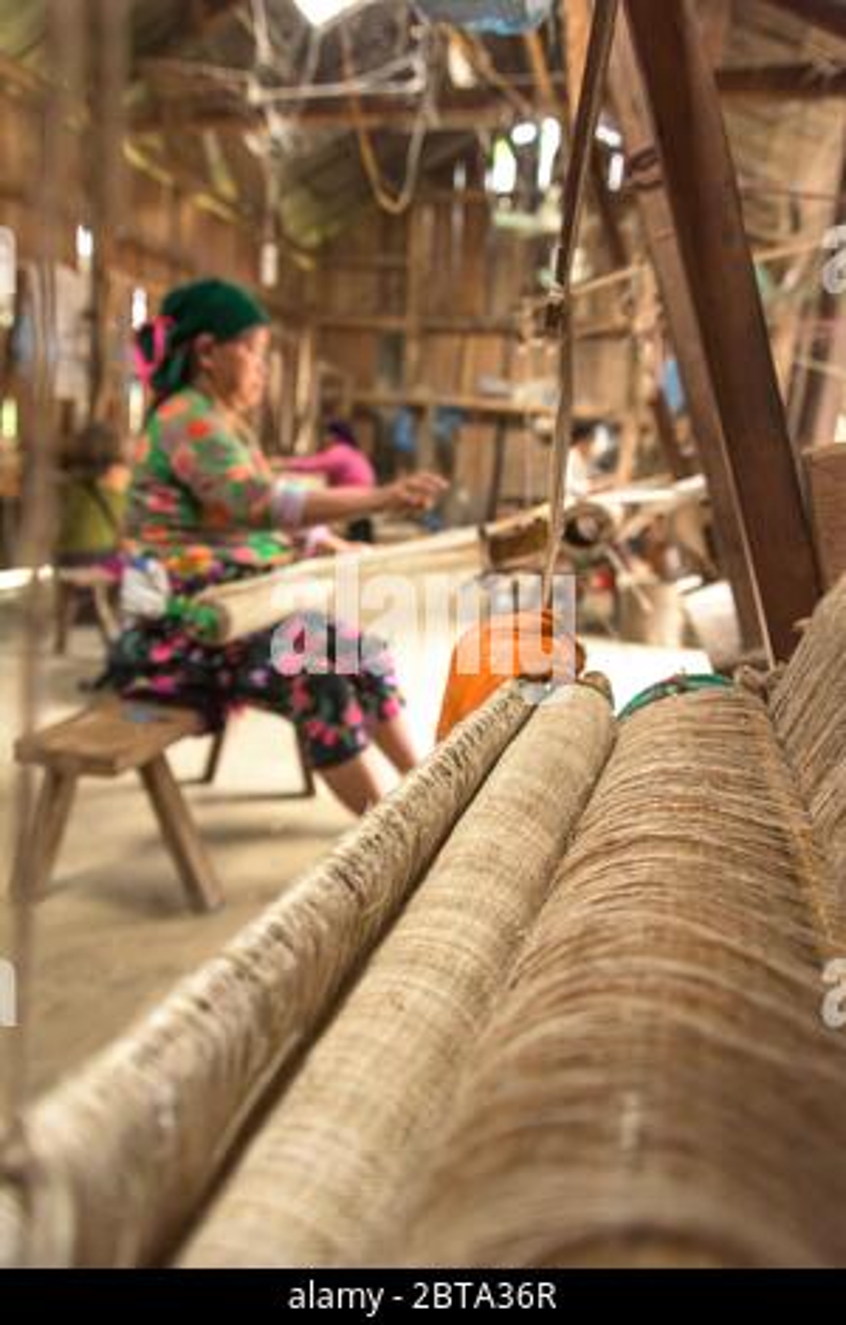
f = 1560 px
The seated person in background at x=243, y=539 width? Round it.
0.7 metres
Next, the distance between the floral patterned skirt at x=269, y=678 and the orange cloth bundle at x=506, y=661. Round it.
1.2 metres
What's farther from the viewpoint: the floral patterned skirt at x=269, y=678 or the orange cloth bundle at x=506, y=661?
The floral patterned skirt
